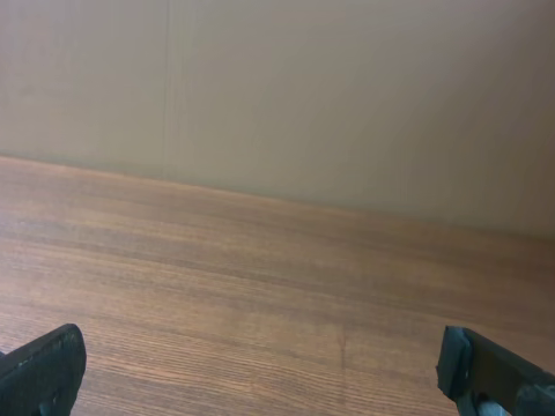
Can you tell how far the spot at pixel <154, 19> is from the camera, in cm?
The camera is 53.8 cm from the spot at pixel <154, 19>.
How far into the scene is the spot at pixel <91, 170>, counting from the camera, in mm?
Around 629 mm.
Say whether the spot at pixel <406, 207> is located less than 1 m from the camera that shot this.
Yep.
